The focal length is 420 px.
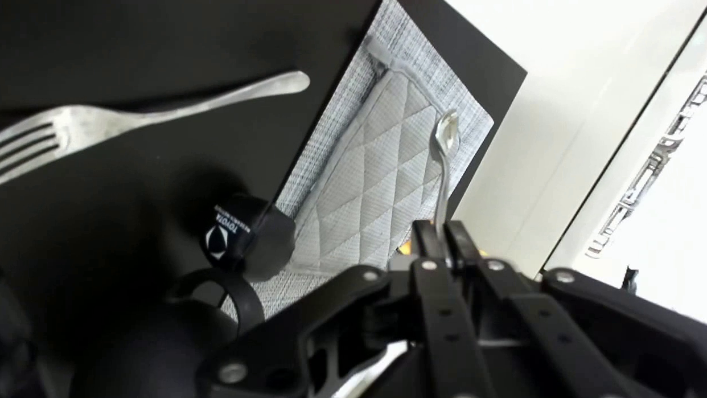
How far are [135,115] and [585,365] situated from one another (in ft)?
0.686

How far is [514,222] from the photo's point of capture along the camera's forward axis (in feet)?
2.251

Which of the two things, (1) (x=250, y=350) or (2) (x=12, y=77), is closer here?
(1) (x=250, y=350)

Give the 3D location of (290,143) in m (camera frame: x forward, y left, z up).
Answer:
(0.297, 0.045, 0.039)

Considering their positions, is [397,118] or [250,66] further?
[397,118]

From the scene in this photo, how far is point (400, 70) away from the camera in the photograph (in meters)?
0.336

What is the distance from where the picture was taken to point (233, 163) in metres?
0.269

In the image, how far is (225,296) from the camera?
0.311 m

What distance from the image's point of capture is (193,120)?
233 mm

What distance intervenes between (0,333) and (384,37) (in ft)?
0.946

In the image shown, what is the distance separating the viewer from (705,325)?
0.323 feet

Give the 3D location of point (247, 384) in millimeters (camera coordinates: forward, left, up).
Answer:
(81, 21, -36)

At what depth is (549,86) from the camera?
0.650m

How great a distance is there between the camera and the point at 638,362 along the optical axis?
10.1 cm

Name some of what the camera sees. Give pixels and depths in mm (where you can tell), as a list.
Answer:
- silver spoon (448,131)
- fork (95,128): 195 mm
- Toyota label (249,237): 256 mm

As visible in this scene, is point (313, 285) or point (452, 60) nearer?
point (452, 60)

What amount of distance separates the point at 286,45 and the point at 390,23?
9.4 cm

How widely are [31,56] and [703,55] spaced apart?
72.0 cm
